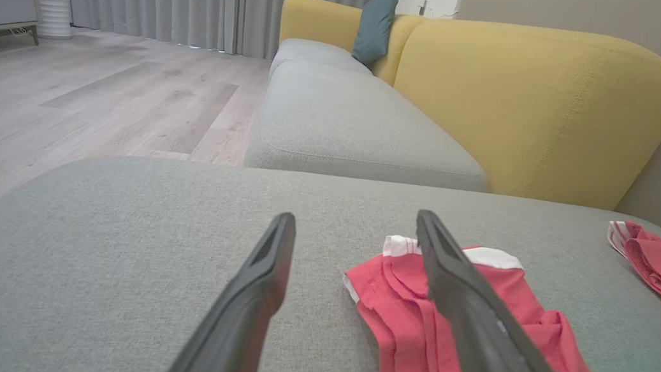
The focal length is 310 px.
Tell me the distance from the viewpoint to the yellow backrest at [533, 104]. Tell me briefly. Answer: Depth: 662 mm.
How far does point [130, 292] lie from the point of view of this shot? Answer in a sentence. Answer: It's roughly 236 mm from the lens.
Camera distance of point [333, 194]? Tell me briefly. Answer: 415 mm, roughly.
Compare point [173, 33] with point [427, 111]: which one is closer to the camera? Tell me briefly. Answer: Looks like point [427, 111].
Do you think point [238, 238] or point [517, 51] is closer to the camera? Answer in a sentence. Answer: It's point [238, 238].
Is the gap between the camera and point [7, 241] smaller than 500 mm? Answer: Yes.
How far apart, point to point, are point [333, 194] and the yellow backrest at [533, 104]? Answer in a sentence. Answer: That's roughly 546 mm.
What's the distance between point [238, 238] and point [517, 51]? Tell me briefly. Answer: About 815 mm, straight-line.
